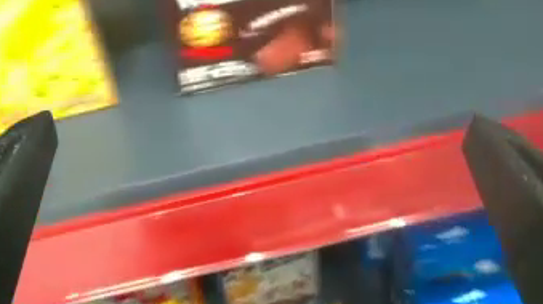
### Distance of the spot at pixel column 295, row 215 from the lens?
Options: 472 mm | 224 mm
224 mm

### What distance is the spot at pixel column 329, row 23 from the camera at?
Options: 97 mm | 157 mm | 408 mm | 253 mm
253 mm

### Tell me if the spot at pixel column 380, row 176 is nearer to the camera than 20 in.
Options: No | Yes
Yes

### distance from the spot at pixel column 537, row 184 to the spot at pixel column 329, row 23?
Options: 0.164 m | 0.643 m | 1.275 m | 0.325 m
0.164 m

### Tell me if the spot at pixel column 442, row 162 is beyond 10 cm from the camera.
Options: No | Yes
Yes

